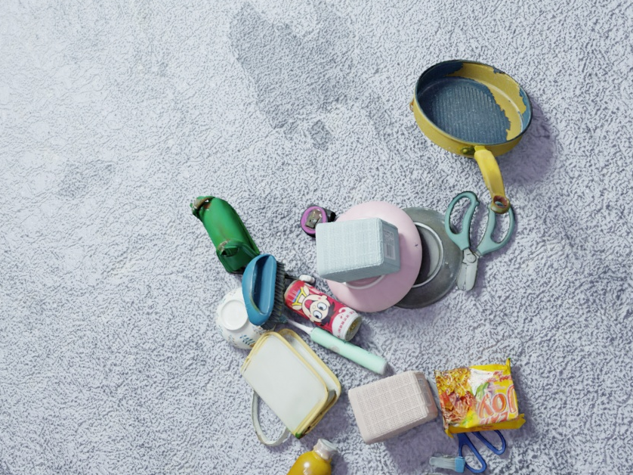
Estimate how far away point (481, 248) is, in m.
1.14
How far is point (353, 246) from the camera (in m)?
1.06
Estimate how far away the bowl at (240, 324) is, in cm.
123.2
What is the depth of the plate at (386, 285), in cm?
117.5
